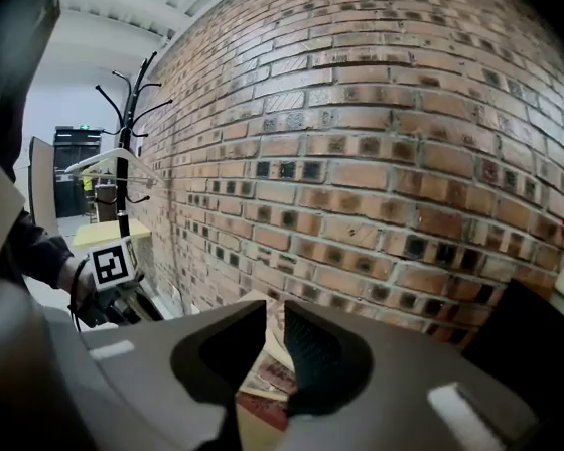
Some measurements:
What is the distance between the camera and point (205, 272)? About 61.8 centimeters
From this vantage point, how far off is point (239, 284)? About 51.3 centimeters
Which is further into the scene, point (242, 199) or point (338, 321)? Point (242, 199)
